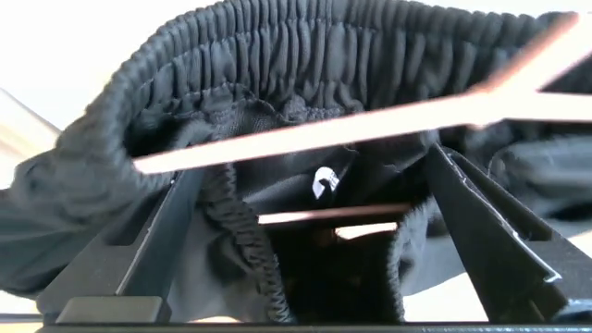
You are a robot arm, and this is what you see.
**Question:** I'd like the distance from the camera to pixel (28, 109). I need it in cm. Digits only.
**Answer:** 64.4

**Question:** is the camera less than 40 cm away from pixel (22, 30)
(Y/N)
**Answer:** N

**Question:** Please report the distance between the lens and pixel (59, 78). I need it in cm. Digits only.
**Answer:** 65.3

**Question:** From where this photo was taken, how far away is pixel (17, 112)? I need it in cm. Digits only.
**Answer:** 62.9

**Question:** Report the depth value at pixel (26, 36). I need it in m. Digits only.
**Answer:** 0.563

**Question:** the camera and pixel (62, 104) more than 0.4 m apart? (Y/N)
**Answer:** Y

